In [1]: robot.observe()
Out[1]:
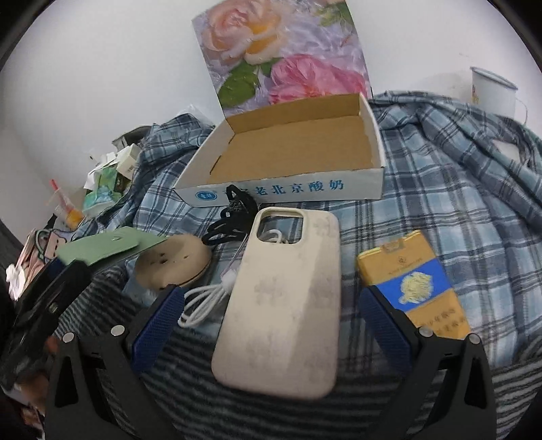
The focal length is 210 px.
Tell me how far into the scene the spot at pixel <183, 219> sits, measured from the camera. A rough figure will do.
10 inches
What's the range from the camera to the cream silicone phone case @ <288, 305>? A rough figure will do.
5 inches
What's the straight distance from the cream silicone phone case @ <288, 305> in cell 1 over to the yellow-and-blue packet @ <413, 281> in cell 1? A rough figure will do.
3 inches
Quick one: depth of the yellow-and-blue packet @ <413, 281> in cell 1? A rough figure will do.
4 inches
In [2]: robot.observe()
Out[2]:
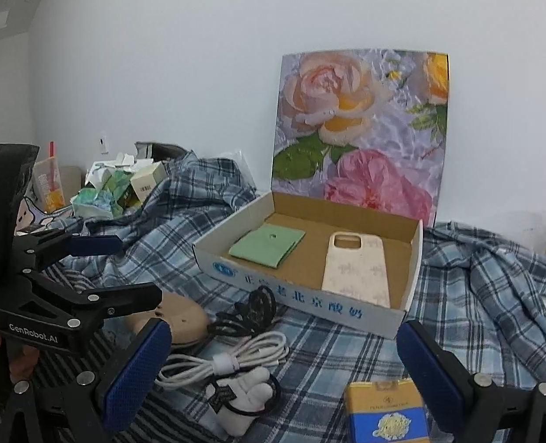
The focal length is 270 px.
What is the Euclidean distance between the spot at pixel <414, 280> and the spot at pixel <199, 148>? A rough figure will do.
22 inches
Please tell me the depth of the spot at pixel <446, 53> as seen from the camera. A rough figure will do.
12 inches
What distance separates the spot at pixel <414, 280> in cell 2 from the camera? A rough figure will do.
9 inches
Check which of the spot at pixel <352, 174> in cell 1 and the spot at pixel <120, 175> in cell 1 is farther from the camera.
the spot at pixel <120, 175> in cell 1
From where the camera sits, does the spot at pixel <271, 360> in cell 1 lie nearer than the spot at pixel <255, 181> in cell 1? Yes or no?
yes
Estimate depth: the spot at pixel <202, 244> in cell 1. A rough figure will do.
7 inches
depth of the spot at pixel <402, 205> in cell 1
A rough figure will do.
6 inches
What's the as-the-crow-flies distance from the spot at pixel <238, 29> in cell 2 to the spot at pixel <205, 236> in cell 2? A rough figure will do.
18 inches
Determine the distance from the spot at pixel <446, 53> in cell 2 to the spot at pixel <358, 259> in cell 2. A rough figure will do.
14 inches
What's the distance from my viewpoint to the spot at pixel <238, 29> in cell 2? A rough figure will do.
18 inches
